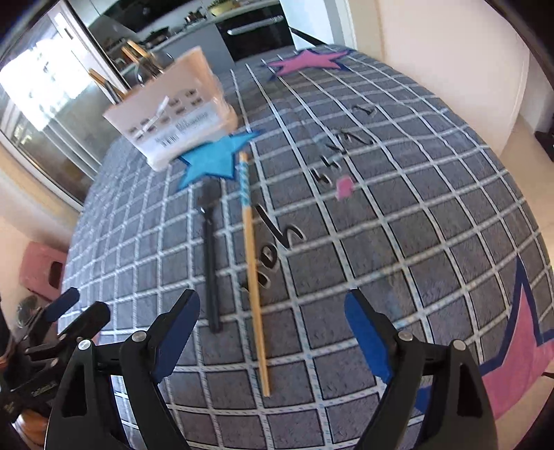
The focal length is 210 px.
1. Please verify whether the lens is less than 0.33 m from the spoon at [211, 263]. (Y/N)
Y
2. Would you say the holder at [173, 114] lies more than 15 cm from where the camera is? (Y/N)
Y
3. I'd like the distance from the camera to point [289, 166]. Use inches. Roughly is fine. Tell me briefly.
The z-distance from the camera to point [289, 166] is 8 in.
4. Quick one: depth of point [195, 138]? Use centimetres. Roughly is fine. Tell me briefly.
From where the picture was taken, point [195, 138] is about 26 cm away.
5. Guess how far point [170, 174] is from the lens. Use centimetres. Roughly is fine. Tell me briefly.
The distance between the lens and point [170, 174] is 27 cm.
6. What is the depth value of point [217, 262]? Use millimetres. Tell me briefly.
Along the camera's viewing axis, point [217, 262] is 180 mm out.
